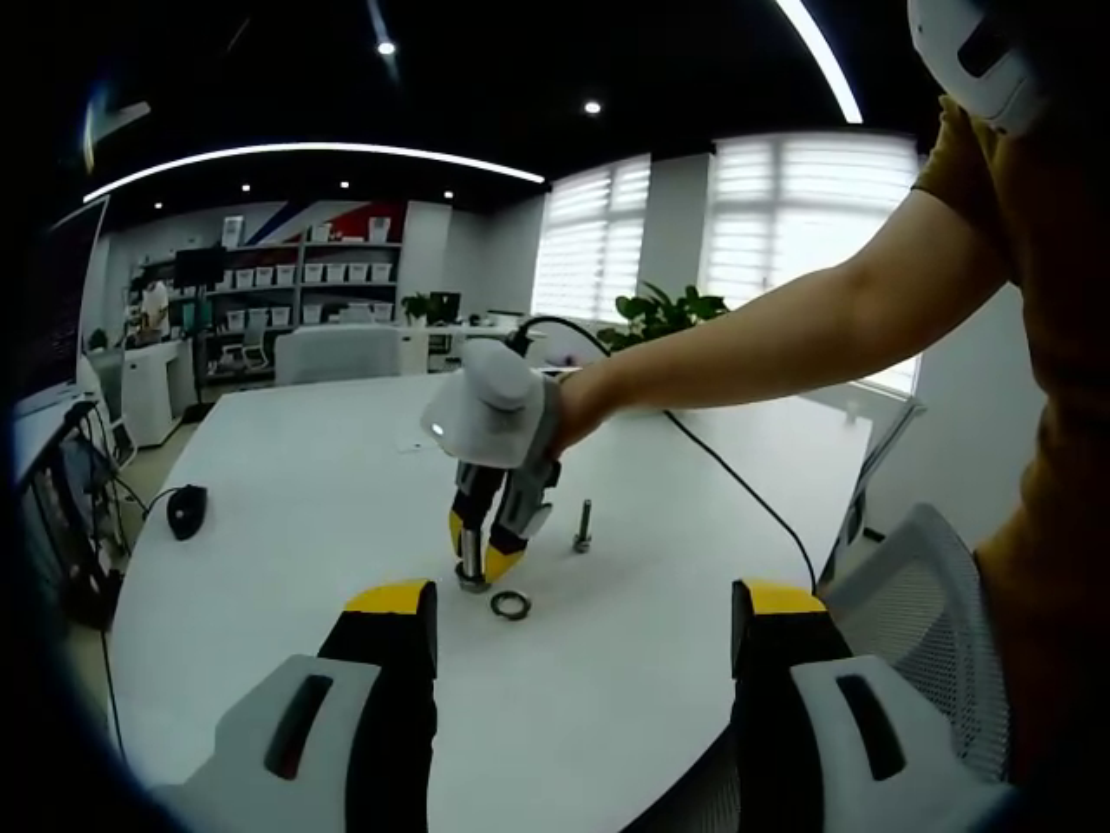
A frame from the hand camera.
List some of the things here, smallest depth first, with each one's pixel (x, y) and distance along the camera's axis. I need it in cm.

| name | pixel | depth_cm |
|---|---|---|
| green potted plant | [654, 316] | 102.7 |
| green potted plant | [415, 308] | 338.2 |
| black monitor | [444, 306] | 378.7 |
| white storage bin | [378, 226] | 429.4 |

